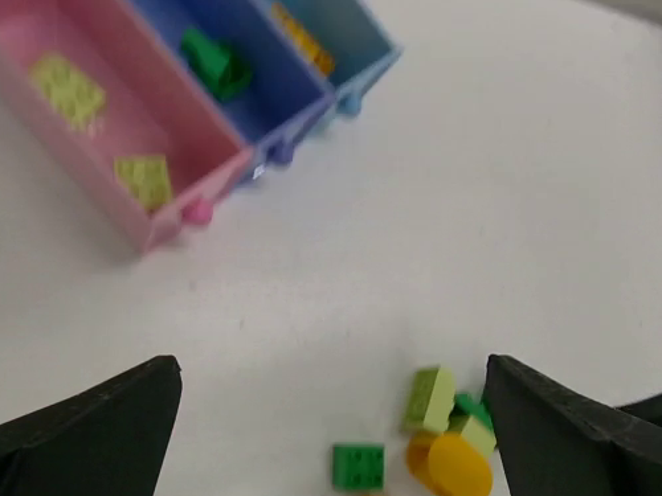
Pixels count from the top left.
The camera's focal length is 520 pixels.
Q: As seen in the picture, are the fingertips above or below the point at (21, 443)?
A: The fingertips appear above the point at (21, 443) in the picture.
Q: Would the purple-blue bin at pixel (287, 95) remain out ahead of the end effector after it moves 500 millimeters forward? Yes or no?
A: no
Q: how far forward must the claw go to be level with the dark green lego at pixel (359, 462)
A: I'd say 2.4 inches.
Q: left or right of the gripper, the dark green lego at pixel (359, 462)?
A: Pretty sure it's right.
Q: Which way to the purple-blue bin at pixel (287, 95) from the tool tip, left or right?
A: Left, that's it.
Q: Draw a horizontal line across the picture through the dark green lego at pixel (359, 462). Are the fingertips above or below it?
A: The fingertips appear above the dark green lego at pixel (359, 462) in the picture.
